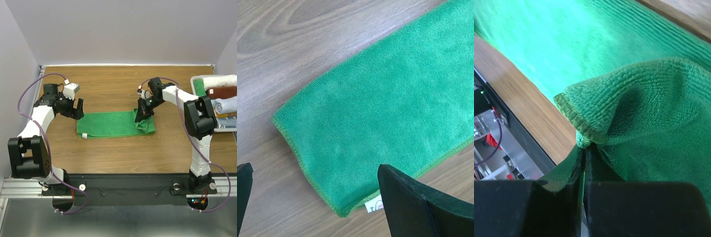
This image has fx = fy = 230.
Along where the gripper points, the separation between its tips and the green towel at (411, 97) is 0.11 meters.
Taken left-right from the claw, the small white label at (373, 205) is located 0.06 meters right.
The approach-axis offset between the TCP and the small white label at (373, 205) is 0.02 meters.
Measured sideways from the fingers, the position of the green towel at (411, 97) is 0.10 meters right.
